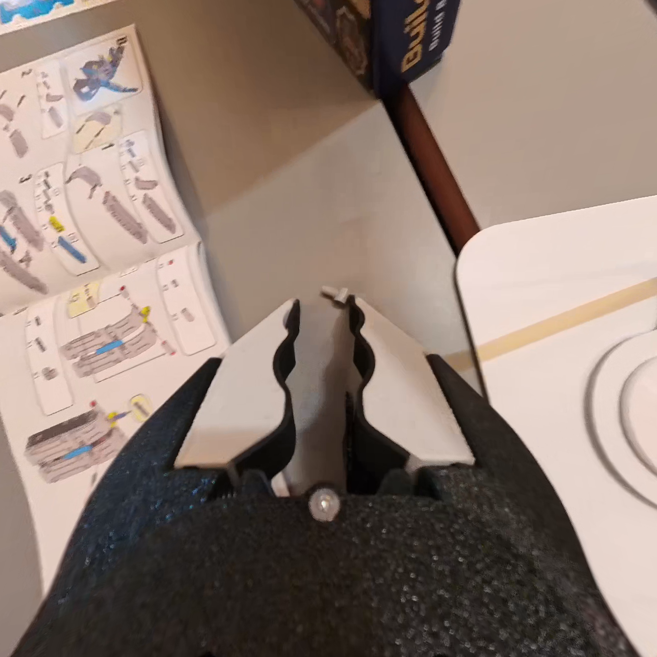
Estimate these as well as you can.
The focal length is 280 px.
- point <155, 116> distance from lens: 16.8 cm
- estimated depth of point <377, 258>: 15.9 cm
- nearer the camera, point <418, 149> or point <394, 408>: Point <394, 408>
